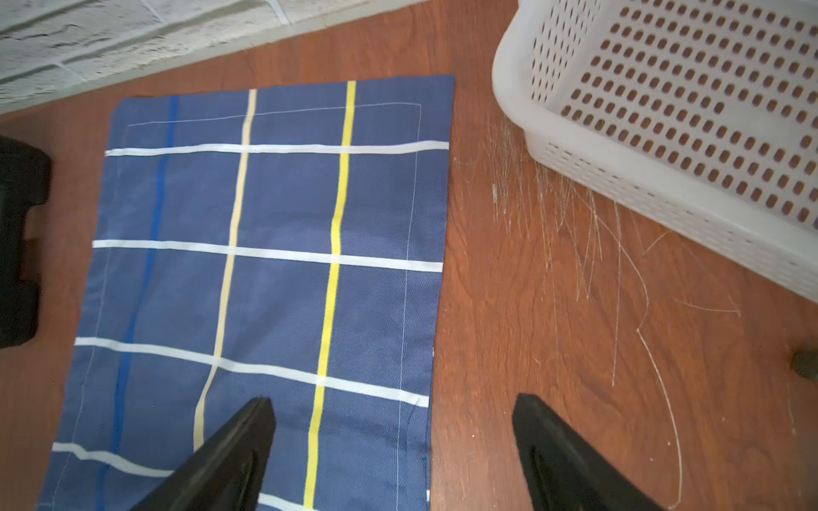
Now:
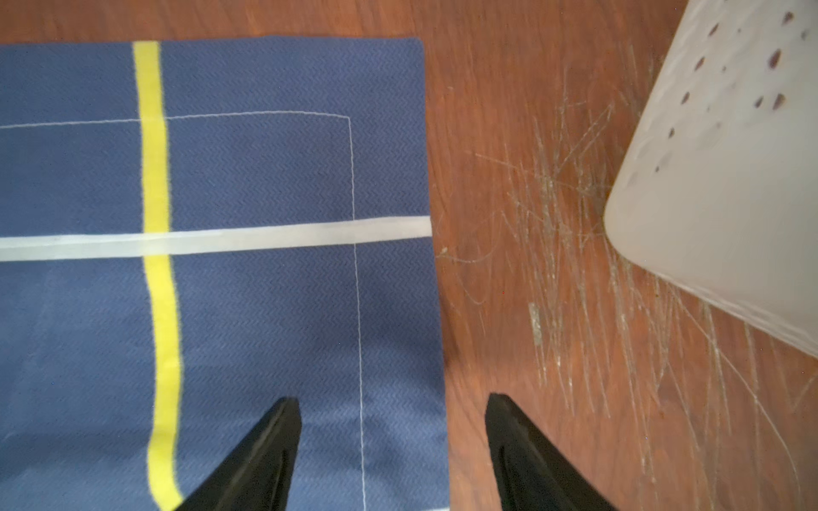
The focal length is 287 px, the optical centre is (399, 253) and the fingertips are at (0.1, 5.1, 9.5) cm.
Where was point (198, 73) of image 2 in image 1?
[368, 91]
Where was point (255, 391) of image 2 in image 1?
[371, 205]
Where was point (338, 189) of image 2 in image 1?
[412, 131]
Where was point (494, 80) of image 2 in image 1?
[485, 90]
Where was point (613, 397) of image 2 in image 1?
[532, 232]
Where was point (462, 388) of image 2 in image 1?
[456, 216]
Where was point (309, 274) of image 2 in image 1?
[398, 162]
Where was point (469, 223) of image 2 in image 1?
[467, 148]
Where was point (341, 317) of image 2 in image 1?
[408, 179]
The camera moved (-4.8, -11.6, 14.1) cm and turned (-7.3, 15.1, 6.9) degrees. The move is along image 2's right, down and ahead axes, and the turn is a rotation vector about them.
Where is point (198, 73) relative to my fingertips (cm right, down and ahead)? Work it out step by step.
Match in image 1: (368, 91)
Lens distortion: small, but non-square pixels can throw off triangulation
Estimated depth ≈ 10.7 cm
Right of the camera ≈ -7.5 cm
Down from the camera ≈ -6.3 cm
From the fingertips = (right, down, depth) - fingertips = (-7.5, -6.3, 10.7) - (0.1, 5.1, 9.5) = (-7.6, -11.4, 1.2) cm
Would the fingertips close on that exact spot? no
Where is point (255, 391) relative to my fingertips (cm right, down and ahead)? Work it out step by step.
Match in image 1: (371, 205)
Lens distortion: small
Corrected for the turn = (371, 205) rotated by (7.3, -15.1, -6.9) degrees = (280, 171)
Shift in y = 171 - 391 = -220 px
Pixels from centre = 171 - 253 = -82 px
Depth = (focal length * move down - pixels from centre * move ahead) / shift = (287 * (-11.6) - (-82) * 14.1) / (-220) = (-3329.2 - (-1156.2)) / (-220) = -2173 / (-220) = 9.9 cm
Right of the camera ≈ -4.9 cm
Down from the camera ≈ 4.4 cm
From the fingertips = (right, down, depth) - fingertips = (-4.9, 4.4, 9.9) - (0.1, 5.1, 9.5) = (-5.0, -0.7, 0.4) cm
Would the fingertips close on that exact spot? no
